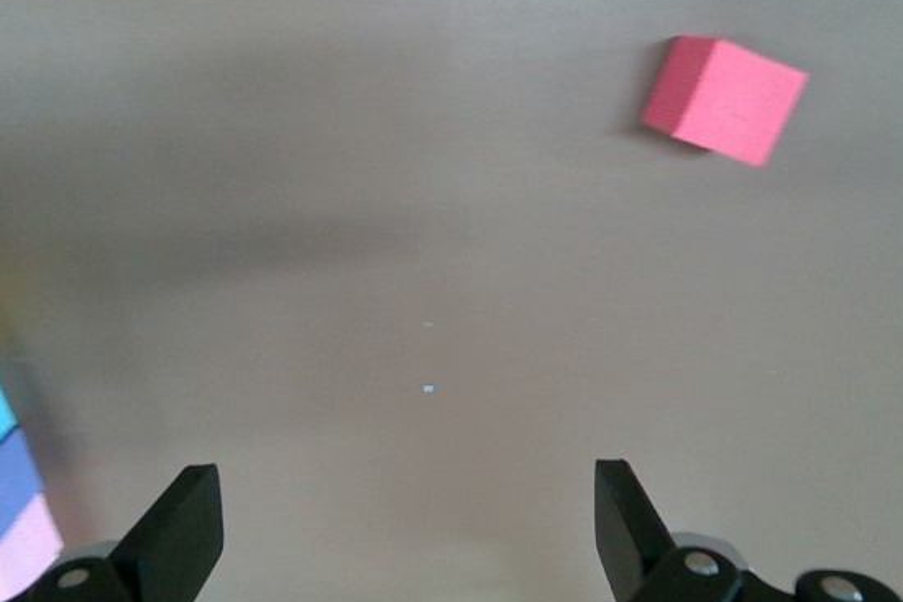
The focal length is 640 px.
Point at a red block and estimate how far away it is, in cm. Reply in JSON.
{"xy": [724, 99], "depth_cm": 37.1}
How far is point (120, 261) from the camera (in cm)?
44.6
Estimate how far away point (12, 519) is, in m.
0.466
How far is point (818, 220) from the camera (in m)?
0.463
